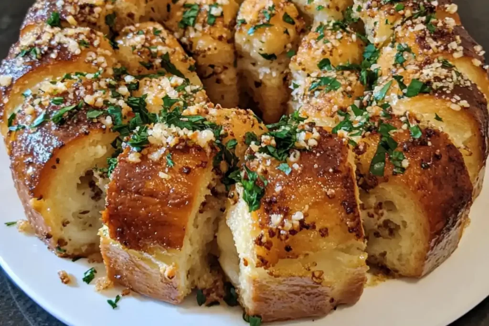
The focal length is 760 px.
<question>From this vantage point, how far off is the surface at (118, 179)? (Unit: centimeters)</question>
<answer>28.4 centimeters</answer>
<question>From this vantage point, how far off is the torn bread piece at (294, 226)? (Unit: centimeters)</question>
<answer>27.5 centimeters</answer>
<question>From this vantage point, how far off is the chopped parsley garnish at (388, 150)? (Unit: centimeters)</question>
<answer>29.3 centimeters</answer>
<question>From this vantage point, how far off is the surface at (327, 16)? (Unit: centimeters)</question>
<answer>35.7 centimeters</answer>
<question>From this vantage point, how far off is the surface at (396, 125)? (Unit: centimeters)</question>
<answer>29.9 centimeters</answer>
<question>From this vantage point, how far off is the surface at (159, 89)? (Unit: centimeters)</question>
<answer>33.3 centimeters</answer>
